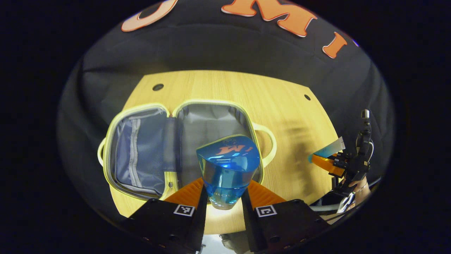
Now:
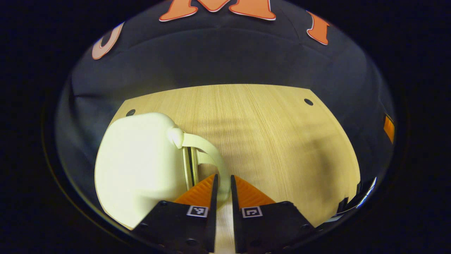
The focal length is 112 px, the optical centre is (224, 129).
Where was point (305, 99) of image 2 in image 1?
[305, 95]
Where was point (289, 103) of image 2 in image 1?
[294, 96]
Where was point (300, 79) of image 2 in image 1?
[303, 79]
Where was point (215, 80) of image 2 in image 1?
[241, 69]
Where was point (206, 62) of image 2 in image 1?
[240, 54]
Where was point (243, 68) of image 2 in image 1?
[266, 64]
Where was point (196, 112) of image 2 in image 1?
[228, 92]
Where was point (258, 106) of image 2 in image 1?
[273, 95]
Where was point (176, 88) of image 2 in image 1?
[205, 70]
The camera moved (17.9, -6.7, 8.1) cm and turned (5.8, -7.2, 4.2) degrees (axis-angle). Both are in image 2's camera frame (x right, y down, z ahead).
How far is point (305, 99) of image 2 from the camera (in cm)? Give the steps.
Same point in image 1: (305, 95)
Lens distortion: too large to triangulate
Depth ~ 49.7 cm
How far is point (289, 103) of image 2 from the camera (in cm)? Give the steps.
Same point in image 1: (294, 96)
Lens distortion: too large to triangulate
Depth ~ 46.9 cm
